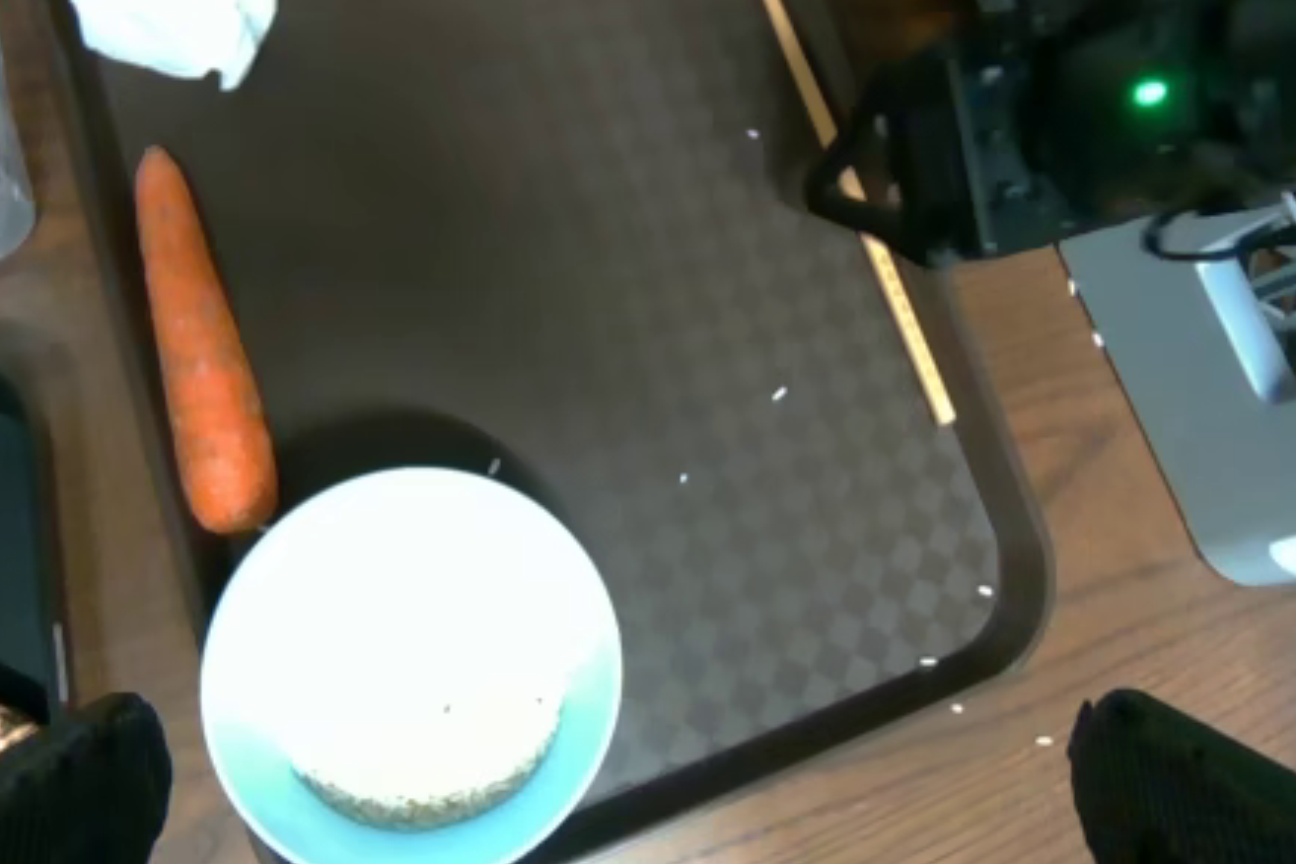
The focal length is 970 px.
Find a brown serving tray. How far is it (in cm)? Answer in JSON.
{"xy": [548, 303], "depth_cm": 36.2}
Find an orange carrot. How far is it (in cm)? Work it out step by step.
Location: (220, 436)
Opposite edges: (158, 349), (236, 331)
Size in the image = sqrt((236 - 158)**2 + (349 - 331)**2) = 80 px
Real size ~ 2.4 cm
Distance from the camera = focal length * real size / size in the image = 970 * 2.4 / 80 = 29.1 cm
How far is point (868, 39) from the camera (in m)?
0.424
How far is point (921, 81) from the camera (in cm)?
26.8
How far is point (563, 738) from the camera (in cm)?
30.7
